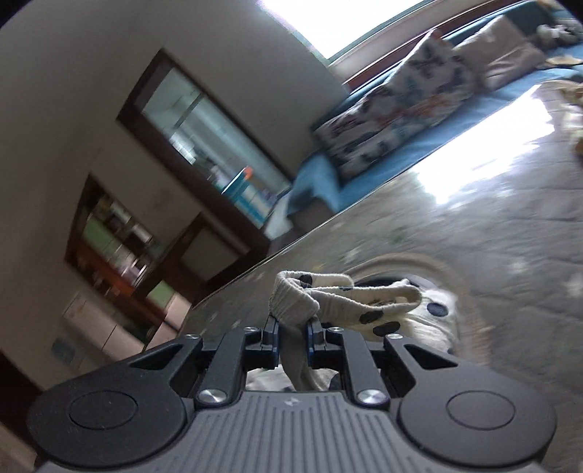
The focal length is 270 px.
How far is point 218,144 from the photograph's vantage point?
3.869 meters

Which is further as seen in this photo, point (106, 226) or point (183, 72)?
point (106, 226)

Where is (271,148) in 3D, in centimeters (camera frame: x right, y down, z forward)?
(-15.2, -79.3, 193.1)

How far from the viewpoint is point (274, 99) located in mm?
1695

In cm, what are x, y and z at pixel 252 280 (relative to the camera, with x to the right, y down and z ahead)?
(-8.7, 5.8, 60.3)

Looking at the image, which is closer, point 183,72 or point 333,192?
point 333,192

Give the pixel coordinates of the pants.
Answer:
[328,298]

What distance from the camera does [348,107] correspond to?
1537 mm

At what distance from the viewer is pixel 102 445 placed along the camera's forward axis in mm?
33

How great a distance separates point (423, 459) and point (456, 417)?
15mm

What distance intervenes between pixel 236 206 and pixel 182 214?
54.1cm

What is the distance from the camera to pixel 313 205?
1.236 meters

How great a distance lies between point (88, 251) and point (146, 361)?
4.520 m

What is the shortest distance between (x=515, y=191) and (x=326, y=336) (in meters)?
0.296

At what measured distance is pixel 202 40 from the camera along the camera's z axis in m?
1.423

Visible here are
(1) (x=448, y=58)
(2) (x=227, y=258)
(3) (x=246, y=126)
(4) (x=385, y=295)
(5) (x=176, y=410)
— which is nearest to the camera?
(5) (x=176, y=410)

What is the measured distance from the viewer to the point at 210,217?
2443mm

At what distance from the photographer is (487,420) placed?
1.55 inches
